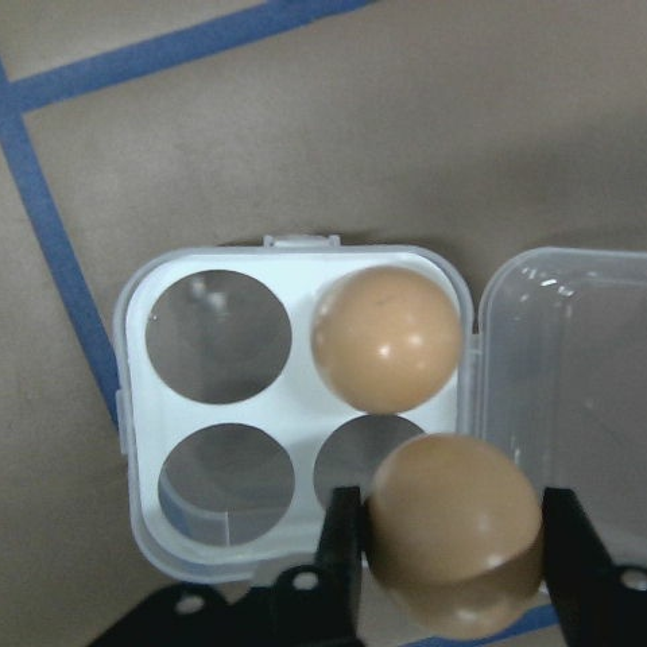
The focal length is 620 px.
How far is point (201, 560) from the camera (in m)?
0.206
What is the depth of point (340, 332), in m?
0.164
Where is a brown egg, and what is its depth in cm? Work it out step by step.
Position in the image: (384, 329)
Edge pixels: (312, 340), (461, 340)
Span in pixels = 461 − 312 = 149 px
Actual span ≈ 4.1 cm
Depth = focal length × actual span / span in pixels = 620 × 4.1 / 149 = 17.1 cm
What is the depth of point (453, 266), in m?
0.220
